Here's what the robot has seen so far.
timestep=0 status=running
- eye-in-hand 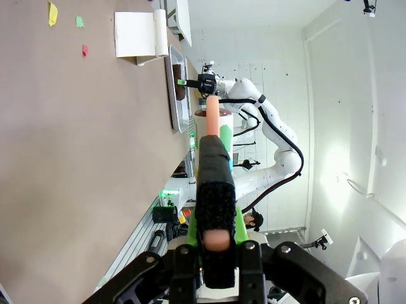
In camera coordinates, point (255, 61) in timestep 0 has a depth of four hundred twelve centimetres.
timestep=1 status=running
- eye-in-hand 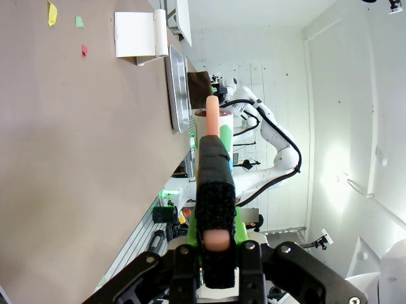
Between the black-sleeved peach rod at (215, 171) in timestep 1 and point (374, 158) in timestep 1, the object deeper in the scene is point (374, 158) in timestep 1.
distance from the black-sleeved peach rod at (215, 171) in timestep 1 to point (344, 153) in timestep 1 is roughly three hundred forty-three centimetres
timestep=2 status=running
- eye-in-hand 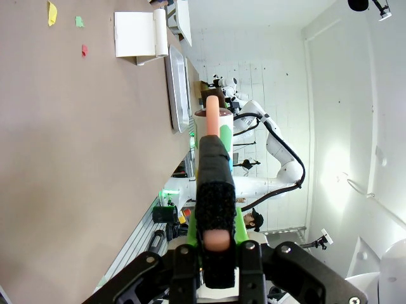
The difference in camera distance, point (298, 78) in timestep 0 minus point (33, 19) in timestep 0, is three hundred ninety-one centimetres.
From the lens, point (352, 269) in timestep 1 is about two hundred forty-nine centimetres away.
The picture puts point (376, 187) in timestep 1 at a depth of two hundred twelve centimetres.
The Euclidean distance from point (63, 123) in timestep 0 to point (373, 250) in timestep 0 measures three hundred centimetres.
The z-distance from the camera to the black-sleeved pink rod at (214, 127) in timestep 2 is sixteen centimetres.
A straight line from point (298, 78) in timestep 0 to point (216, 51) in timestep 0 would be one hundred seventy-three centimetres long.
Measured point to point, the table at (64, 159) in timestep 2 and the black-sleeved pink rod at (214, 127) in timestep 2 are twenty-one centimetres apart.
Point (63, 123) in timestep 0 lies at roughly twenty-five centimetres from the camera.
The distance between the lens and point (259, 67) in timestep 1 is four hundred thirteen centimetres.
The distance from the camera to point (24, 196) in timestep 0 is eighteen centimetres.
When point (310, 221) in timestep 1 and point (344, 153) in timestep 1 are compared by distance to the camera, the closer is point (344, 153) in timestep 1.
